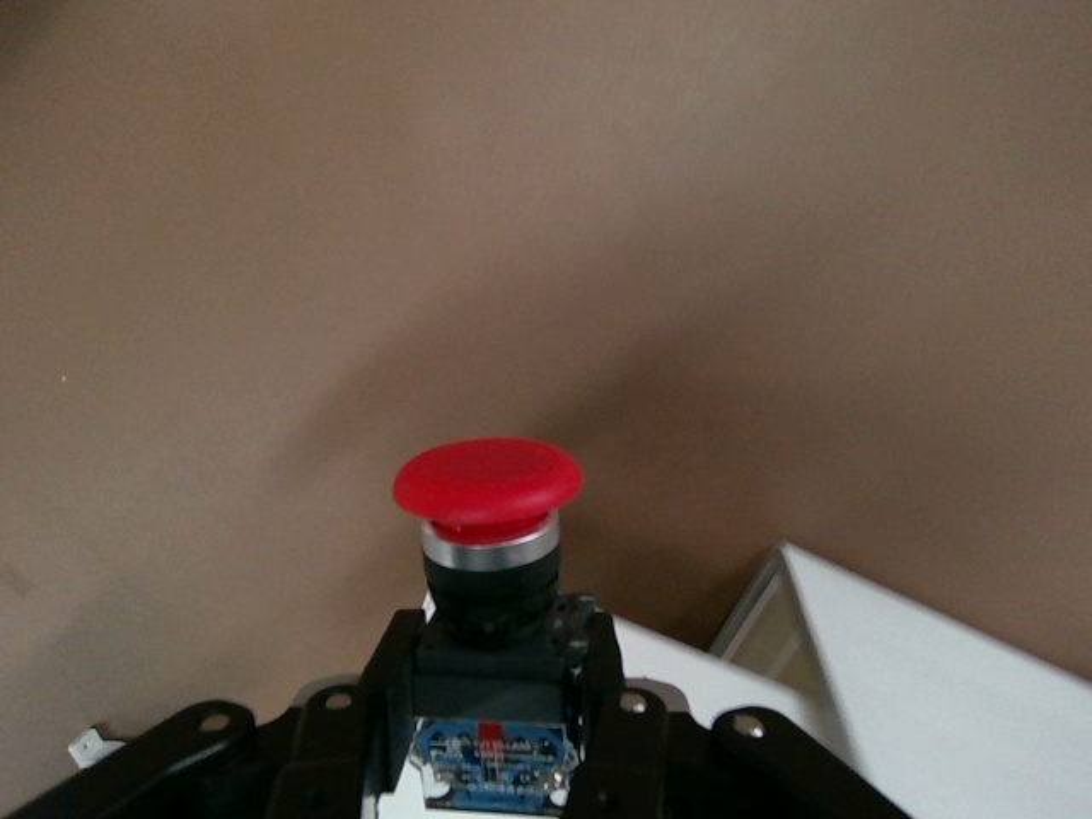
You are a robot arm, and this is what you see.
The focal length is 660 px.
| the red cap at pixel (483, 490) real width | 37 mm |
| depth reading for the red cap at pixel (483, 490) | 129 mm |
